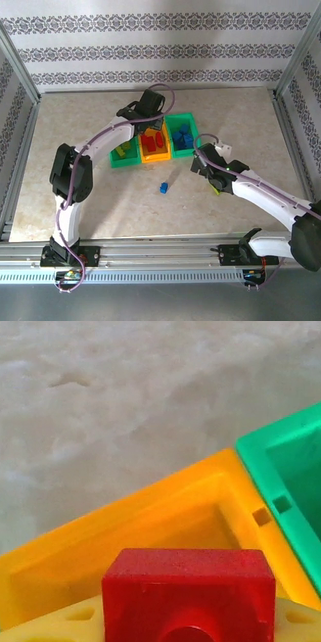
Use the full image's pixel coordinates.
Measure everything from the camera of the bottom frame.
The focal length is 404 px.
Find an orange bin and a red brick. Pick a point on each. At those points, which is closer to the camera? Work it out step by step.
Orange bin: at (122, 540), depth ≈ 19.9 cm
Red brick: at (188, 616), depth ≈ 6.8 cm
Comparison: 6.8 < 19.9
Closer to the camera: red brick
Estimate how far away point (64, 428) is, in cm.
27.3
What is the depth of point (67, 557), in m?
0.182
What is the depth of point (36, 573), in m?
0.176
